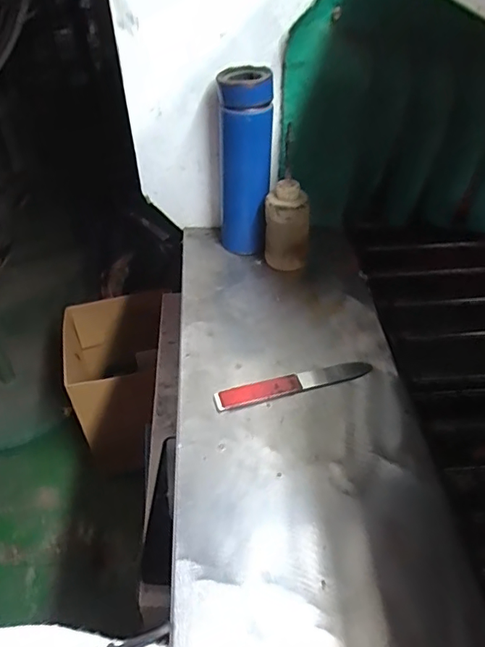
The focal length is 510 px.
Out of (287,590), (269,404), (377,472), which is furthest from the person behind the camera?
(269,404)

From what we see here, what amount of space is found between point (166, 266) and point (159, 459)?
2.812ft

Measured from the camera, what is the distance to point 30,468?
1.26 metres

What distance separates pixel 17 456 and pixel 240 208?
936 millimetres

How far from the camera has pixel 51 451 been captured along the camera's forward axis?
126.0 cm

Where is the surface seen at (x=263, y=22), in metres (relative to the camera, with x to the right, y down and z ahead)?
(0.023, -0.338, 0.576)

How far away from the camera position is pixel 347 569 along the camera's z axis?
0.40 meters

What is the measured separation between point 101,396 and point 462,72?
816mm

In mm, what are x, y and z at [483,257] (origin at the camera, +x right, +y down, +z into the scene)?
(355, -98, 757)

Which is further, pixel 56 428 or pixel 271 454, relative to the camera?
pixel 56 428

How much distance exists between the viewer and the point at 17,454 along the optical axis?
1272 millimetres

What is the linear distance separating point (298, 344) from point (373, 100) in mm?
324

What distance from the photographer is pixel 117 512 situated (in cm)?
120.2

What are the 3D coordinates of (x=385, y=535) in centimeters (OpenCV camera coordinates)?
(11.5, 17.1, 41.3)

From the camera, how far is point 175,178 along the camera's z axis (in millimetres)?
713

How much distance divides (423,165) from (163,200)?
361 millimetres

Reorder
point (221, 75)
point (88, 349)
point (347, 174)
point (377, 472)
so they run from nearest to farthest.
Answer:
point (377, 472)
point (221, 75)
point (347, 174)
point (88, 349)

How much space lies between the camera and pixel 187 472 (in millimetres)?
462

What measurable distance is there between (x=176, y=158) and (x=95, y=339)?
661 mm

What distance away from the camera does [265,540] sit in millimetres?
416

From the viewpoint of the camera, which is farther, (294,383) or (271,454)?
(294,383)

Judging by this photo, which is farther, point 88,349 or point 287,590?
point 88,349

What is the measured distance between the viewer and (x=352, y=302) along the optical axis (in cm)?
61.4
